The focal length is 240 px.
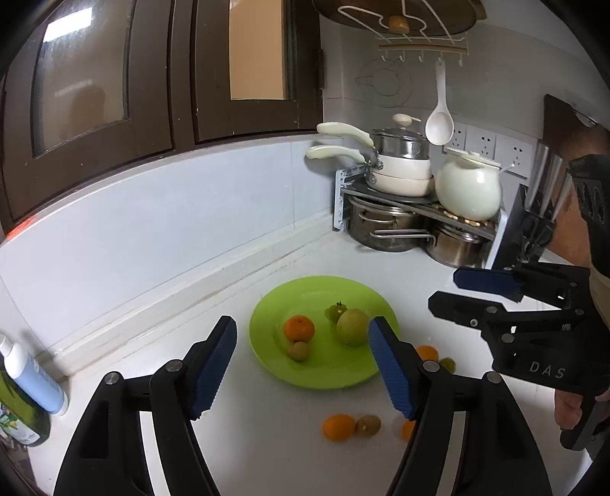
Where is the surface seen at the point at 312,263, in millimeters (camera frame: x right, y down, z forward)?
(20, 11, 503)

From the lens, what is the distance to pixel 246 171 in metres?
0.395

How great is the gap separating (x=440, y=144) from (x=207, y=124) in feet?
1.577

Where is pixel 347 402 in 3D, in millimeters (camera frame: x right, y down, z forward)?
(55, 176, 244)

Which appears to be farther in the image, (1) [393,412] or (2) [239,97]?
(2) [239,97]

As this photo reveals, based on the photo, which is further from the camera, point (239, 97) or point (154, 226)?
point (239, 97)

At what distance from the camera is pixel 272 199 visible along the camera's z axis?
0.465 meters

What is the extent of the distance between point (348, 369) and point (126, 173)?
418mm

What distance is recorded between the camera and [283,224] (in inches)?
20.31

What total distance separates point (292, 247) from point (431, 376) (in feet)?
1.594

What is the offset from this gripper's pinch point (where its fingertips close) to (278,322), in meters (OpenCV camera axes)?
(-0.037, 0.064, 0.223)

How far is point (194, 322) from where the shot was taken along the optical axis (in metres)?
0.360

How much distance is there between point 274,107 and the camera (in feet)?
1.458

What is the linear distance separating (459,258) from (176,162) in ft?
1.942

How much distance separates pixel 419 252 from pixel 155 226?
56.9 centimetres

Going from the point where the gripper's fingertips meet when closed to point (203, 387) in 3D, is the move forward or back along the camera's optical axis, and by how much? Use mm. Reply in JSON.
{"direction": "back", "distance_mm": 61}

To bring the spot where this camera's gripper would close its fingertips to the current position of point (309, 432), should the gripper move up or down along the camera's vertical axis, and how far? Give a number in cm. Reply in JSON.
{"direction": "down", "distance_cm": 16.2}

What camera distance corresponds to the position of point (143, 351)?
0.295m

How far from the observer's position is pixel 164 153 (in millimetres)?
325

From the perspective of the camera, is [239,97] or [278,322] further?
[239,97]

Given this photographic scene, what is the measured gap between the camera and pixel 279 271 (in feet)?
1.589

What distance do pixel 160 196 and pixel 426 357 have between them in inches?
17.39

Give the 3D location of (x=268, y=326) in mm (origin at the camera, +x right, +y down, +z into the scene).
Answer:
(-51, 101, 338)

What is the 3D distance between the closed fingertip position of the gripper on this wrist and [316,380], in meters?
0.171

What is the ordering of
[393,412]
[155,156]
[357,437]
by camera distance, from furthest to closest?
[155,156], [393,412], [357,437]

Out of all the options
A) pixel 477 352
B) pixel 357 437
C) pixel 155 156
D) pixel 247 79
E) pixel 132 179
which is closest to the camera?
pixel 357 437

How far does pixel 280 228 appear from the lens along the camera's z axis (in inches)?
20.22
